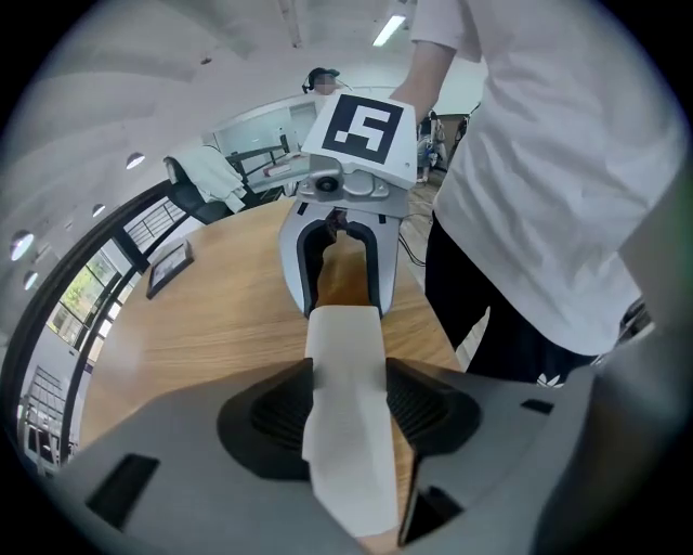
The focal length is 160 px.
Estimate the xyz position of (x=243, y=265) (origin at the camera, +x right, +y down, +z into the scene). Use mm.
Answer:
(-187, -23, 264)

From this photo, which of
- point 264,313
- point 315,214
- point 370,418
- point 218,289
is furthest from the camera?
point 218,289

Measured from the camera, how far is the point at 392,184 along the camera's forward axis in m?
0.135

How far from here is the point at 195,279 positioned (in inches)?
10.28

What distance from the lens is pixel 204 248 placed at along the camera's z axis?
0.348 meters

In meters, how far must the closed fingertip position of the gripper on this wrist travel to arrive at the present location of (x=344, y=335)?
0.017

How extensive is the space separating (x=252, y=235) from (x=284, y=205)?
0.168m

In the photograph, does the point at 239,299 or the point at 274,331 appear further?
the point at 239,299

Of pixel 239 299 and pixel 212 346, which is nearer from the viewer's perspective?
pixel 212 346

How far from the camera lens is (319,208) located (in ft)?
0.485

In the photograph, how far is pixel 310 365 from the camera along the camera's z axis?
93mm

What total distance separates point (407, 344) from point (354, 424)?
0.089 m

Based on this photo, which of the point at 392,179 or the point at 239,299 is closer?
the point at 392,179

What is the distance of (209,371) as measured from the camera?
140mm

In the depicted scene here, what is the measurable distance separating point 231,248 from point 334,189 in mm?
310

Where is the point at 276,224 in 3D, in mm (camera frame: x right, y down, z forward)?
(-167, -126, 358)

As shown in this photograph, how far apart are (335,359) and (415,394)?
5.4 centimetres

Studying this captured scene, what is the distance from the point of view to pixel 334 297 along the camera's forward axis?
19.5 cm

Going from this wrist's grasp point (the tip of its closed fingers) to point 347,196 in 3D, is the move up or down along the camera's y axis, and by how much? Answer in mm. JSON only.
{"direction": "up", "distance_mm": 126}

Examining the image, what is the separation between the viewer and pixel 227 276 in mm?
247

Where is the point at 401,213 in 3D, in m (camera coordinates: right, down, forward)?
(0.049, -0.060, 0.141)

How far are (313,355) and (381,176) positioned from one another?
149 mm

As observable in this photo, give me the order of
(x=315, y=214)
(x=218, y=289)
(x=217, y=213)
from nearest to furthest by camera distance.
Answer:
(x=315, y=214)
(x=218, y=289)
(x=217, y=213)

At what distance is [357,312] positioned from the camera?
11.8 centimetres

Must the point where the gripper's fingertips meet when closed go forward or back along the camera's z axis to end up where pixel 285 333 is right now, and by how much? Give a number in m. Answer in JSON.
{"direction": "forward", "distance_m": 0.058}

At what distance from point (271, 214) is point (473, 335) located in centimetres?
121.0

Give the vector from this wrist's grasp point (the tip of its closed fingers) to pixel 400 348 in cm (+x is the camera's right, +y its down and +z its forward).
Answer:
(4.1, 1.3, 3.2)
